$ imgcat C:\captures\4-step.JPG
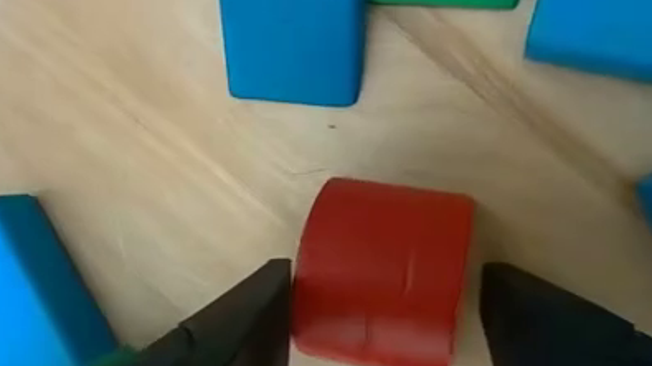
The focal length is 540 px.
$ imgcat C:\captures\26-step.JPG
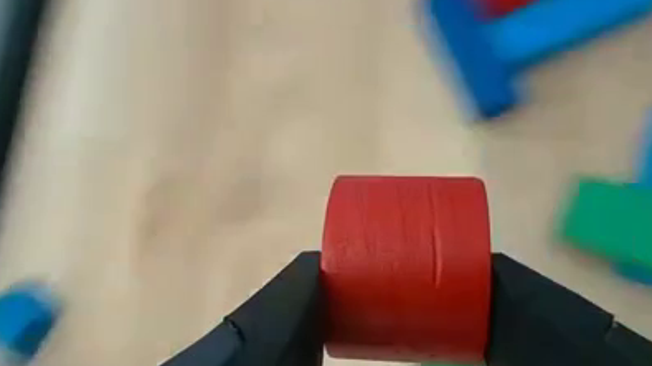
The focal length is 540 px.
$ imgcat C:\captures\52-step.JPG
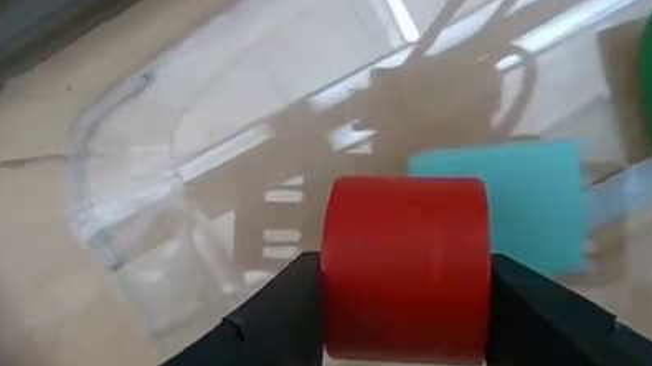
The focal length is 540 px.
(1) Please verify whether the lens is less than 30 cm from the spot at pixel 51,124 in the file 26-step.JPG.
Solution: No.
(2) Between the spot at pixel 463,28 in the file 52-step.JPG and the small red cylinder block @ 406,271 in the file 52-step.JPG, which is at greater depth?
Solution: spot at pixel 463,28 in the file 52-step.JPG
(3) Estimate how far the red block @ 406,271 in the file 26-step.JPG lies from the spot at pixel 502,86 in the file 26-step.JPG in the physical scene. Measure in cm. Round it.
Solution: 18
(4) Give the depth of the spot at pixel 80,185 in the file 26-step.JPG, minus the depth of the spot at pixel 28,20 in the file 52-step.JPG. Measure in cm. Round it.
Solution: 20
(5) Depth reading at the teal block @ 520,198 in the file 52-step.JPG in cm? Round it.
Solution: 11
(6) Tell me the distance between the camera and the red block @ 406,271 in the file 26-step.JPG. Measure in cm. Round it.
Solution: 9
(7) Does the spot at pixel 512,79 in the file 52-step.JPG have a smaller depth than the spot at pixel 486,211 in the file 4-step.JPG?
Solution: No.
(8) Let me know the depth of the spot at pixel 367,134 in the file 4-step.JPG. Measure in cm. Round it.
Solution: 11
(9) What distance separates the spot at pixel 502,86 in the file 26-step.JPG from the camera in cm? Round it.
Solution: 24
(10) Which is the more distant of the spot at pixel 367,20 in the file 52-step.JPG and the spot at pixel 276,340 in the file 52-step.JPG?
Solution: spot at pixel 367,20 in the file 52-step.JPG
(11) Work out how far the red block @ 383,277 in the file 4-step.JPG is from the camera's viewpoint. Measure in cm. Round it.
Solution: 9
